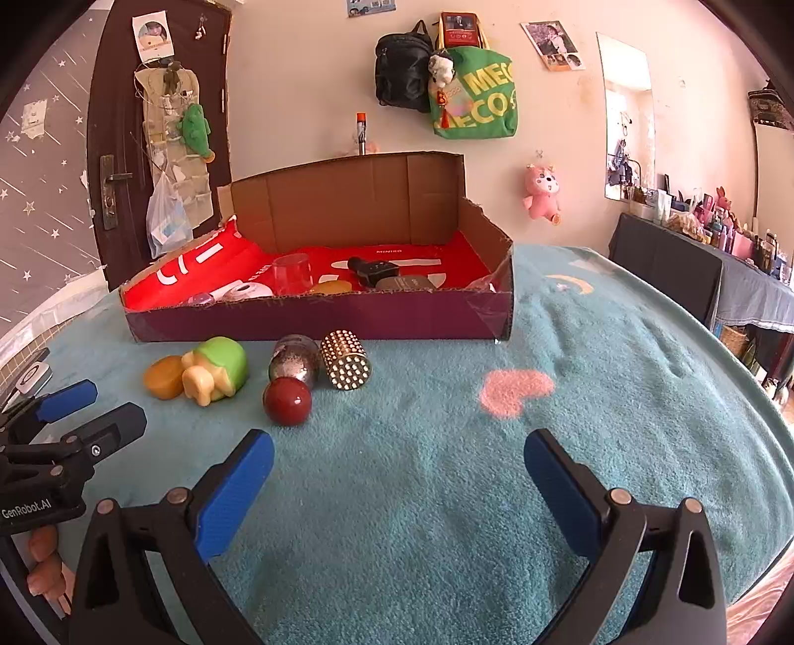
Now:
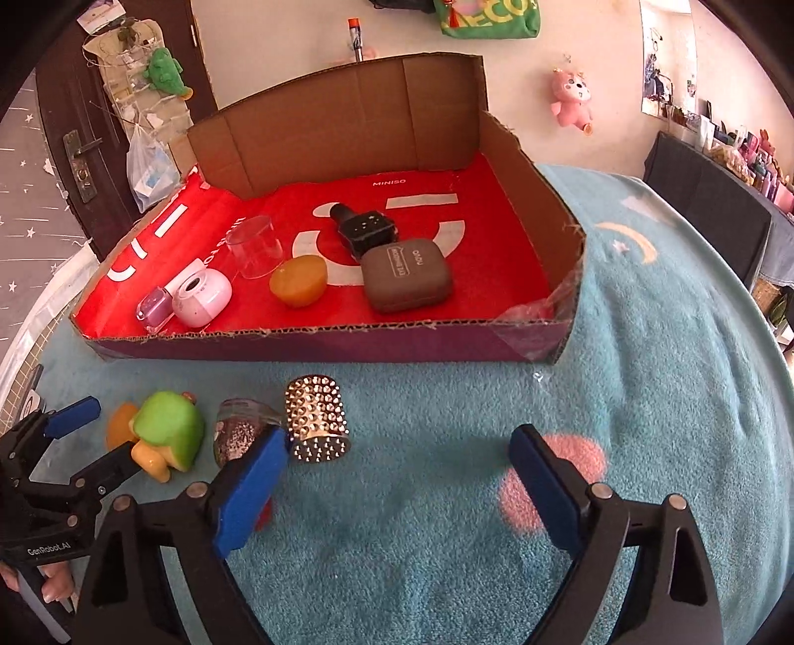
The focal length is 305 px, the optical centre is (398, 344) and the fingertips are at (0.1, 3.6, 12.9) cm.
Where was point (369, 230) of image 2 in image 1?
[380, 269]
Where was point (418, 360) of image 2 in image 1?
[416, 338]
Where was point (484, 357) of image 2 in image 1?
[460, 336]
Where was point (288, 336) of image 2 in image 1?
[329, 299]
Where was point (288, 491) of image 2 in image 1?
[322, 404]
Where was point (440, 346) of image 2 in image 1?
[431, 318]
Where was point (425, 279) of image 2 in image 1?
[420, 288]
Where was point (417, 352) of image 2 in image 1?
[415, 328]
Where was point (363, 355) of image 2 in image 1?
[378, 333]
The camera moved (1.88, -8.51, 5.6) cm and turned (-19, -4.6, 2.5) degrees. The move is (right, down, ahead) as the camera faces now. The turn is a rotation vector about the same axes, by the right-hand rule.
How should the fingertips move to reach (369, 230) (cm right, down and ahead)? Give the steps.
In image 1: (380, 269)
Lens distortion: small
Corrected for the turn = (380, 269) rotated by (19, 4.6, -2.5) degrees = (398, 148)
Shift in y = 148 - 230 = -82 px
Pixels from centre = 148 - 344 = -196 px
Depth = (focal length * move down - pixels from centre * move ahead) / shift = (305 * (-8.51) - (-196) * 5.6) / (-82) = (-2595.55 - (-1097.6)) / (-82) = -1497.95 / (-82) = 18.3 cm
Right of the camera ≈ -1.8 cm
Down from the camera ≈ -7.2 cm
Offset = (right, down, depth) - fingertips = (-1.8, -7.2, 18.3) - (0.1, 3.6, 12.9) = (-1.9, -10.8, 5.4) cm
Between the fingers? no
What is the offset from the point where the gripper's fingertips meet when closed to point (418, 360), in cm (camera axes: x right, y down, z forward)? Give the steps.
In image 1: (416, 338)
Lens distortion: small
Corrected for the turn = (416, 338) rotated by (19, 4.6, -2.5) degrees = (440, 230)
Shift in y = 230 - 360 = -130 px
Pixels from centre = 230 - 344 = -114 px
Depth = (focal length * move down - pixels from centre * move ahead) / shift = (305 * (-8.51) - (-114) * 5.6) / (-130) = (-2595.55 - (-638.4)) / (-130) = -1957.15 / (-130) = 15.1 cm
Right of the camera = (x - centre x) * depth / focal length = (418 - 398) * 15.1 / 305 = 1.0 cm
Down from the camera = (y - centre y) * depth / focal length = (360 - 344) * 15.1 / 305 = 0.8 cm
Offset = (right, down, depth) - fingertips = (1.0, 0.8, 15.1) - (0.1, 3.6, 12.9) = (0.9, -2.8, 2.2) cm
Between the fingers? no
